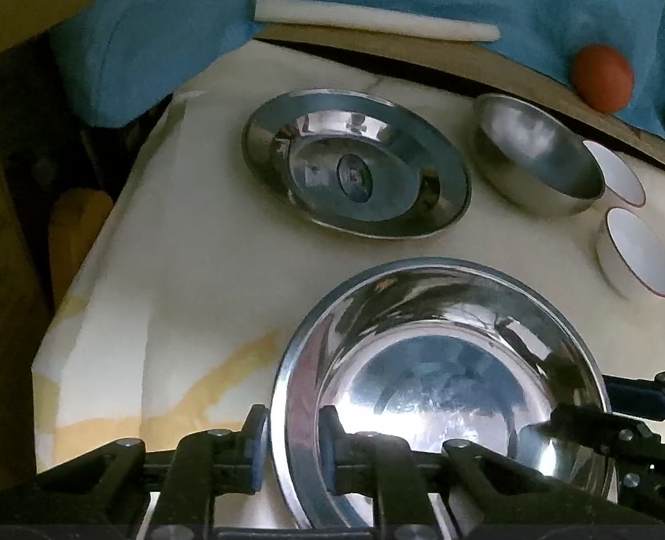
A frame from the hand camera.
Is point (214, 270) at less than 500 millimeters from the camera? Yes
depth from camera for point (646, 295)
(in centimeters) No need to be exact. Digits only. 27
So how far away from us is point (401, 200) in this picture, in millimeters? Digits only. 272
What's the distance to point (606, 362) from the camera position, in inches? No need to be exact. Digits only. 9
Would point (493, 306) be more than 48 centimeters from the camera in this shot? No
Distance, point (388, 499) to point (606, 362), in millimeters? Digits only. 253
